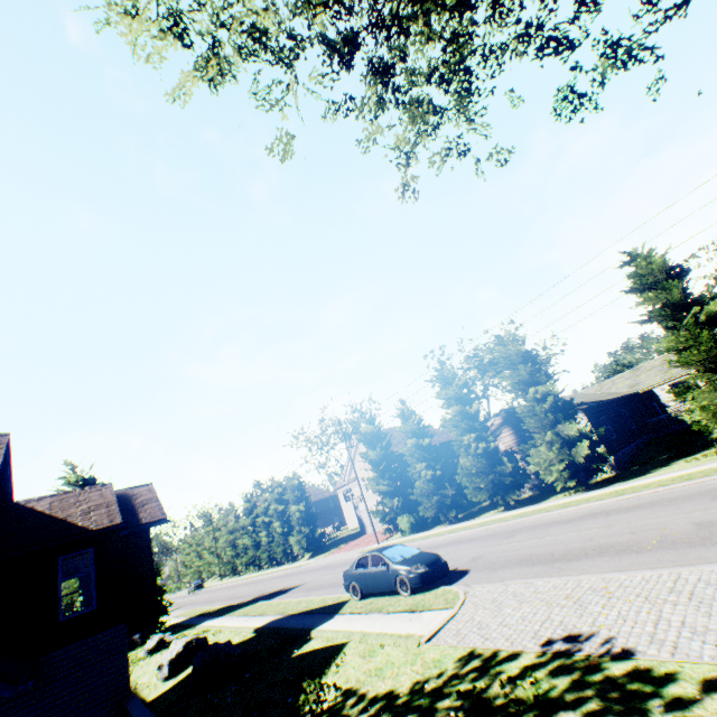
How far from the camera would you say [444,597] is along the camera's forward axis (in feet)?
36.6

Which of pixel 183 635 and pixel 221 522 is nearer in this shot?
pixel 183 635

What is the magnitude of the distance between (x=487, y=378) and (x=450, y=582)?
43.1m

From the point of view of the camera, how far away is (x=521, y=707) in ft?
17.5

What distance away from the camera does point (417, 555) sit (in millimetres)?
13844

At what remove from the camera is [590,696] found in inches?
199

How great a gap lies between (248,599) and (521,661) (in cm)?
2814

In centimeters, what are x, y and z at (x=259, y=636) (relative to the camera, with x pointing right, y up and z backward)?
(-435, -1222, -1574)

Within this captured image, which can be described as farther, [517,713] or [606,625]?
[606,625]

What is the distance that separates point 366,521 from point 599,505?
3225 cm

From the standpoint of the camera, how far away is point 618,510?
1422cm

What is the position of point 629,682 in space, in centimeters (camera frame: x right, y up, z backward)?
(380, -455, -503)

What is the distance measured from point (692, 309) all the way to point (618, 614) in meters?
16.2

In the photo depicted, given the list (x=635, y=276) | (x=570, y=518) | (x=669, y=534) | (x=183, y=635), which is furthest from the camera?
(x=183, y=635)

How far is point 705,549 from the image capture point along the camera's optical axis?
320 inches

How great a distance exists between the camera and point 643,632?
19.6 feet

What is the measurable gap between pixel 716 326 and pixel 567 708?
19.1 meters

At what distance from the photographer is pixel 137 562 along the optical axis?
14.5 meters

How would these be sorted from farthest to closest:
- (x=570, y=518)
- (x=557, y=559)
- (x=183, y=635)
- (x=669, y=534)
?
(x=183, y=635)
(x=570, y=518)
(x=557, y=559)
(x=669, y=534)

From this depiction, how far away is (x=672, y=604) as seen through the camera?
6.38 meters

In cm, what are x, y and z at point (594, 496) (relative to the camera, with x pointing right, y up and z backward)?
(1182, -693, -1797)

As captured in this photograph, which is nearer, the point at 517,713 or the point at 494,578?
the point at 517,713

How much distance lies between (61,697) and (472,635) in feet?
43.7
